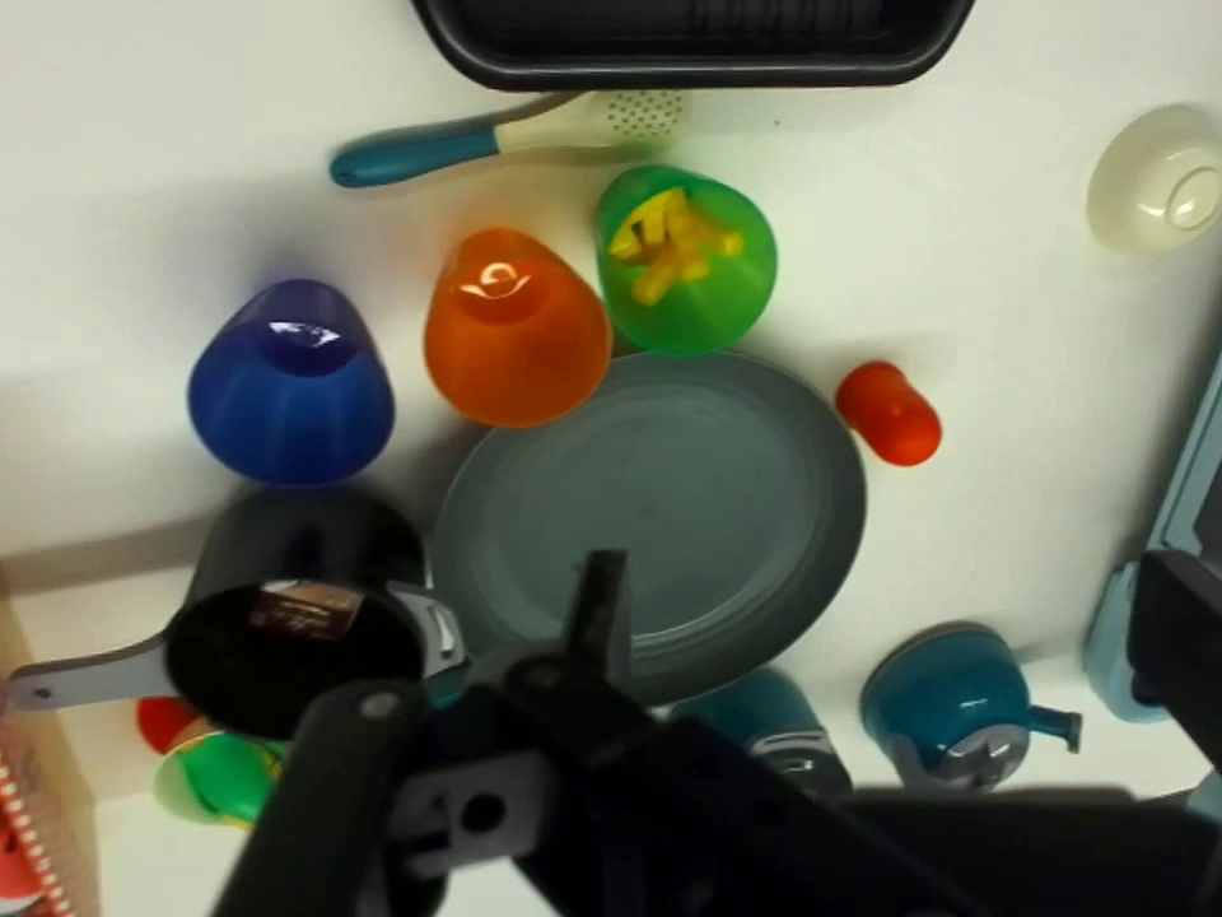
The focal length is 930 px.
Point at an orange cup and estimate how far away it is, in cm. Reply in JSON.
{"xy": [517, 343], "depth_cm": 45.9}
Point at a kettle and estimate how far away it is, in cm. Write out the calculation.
Position in the image: (954, 706)
Endpoints: (910, 637), (1010, 775)
Apparent size = sqrt((1010 - 910)**2 + (775 - 637)**2) = 170 px
Real size ~ 11.7 cm
Distance = focal length * real size / apparent size = 930 * 11.7 / 170 = 64.0 cm
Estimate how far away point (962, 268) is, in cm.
52.5
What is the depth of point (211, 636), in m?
0.457
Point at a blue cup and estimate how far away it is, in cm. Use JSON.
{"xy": [292, 401], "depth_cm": 43.6}
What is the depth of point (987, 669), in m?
0.649
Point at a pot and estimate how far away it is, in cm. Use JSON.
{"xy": [317, 535], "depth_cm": 43.7}
